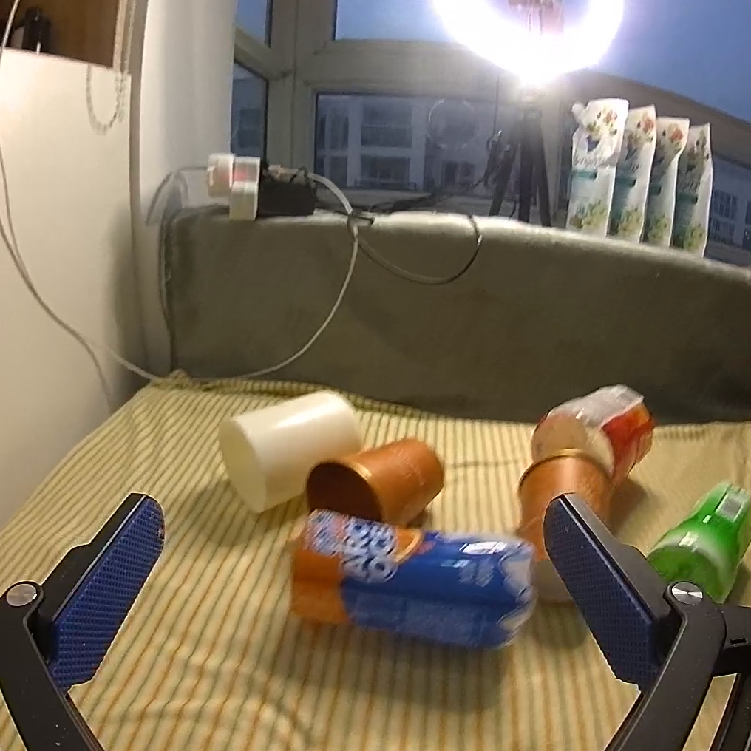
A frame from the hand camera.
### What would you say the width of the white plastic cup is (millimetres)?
60 mm

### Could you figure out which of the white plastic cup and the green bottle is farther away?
the white plastic cup

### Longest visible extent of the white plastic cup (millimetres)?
106 mm

